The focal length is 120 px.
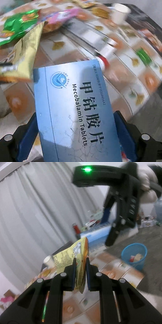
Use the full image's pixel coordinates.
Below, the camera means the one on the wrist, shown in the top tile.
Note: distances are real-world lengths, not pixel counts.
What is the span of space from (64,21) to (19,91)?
0.877 feet

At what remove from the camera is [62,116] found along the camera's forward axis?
0.349 ft

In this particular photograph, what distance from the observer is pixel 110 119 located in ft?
0.352

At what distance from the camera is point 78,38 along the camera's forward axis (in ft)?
1.370

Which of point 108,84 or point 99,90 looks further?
point 108,84

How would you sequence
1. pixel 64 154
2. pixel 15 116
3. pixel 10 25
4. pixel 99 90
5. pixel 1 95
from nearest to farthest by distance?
pixel 64 154 → pixel 99 90 → pixel 15 116 → pixel 1 95 → pixel 10 25

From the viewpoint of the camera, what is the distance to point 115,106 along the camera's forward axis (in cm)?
32.2

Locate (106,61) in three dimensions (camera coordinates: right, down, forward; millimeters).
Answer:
(79, -61, 354)

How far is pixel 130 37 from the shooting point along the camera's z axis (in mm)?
442

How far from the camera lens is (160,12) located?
77.2cm

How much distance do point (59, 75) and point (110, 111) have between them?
6.2cm

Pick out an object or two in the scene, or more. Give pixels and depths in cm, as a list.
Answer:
- yellow wrapper [23,60]: 11.9 cm
- pink wrapper [62,16]: 37.3 cm
- white paper cup [119,12]: 43.7 cm
- blue Mecobalamin tablet box [77,120]: 10.6 cm
- green wrapper [17,26]: 36.6 cm

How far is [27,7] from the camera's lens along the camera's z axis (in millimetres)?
482

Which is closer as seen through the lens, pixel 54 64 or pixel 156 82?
pixel 54 64

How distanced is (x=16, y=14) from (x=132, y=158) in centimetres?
63.7

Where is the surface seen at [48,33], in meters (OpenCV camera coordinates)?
(-0.119, -0.180, 0.408)

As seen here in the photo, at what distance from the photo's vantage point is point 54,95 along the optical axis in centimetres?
11.2

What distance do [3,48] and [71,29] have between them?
25.9cm
